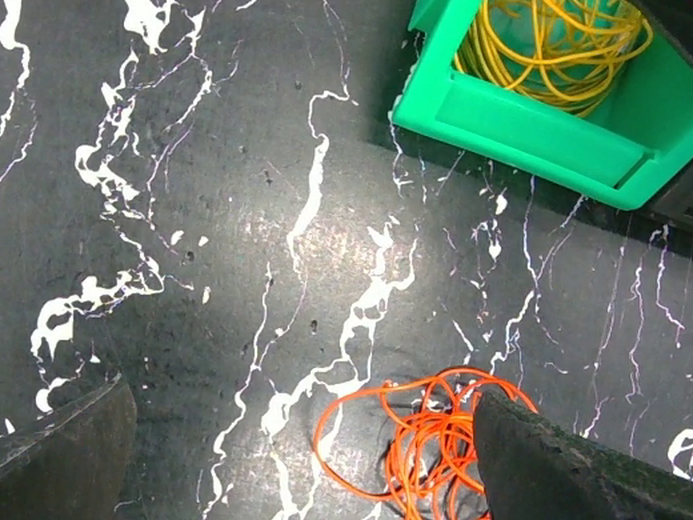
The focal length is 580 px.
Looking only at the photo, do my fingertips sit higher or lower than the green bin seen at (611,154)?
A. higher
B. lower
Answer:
B. lower
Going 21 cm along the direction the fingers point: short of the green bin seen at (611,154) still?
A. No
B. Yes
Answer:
A. No
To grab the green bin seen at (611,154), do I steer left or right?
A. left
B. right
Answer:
B. right
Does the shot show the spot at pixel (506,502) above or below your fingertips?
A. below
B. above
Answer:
A. below
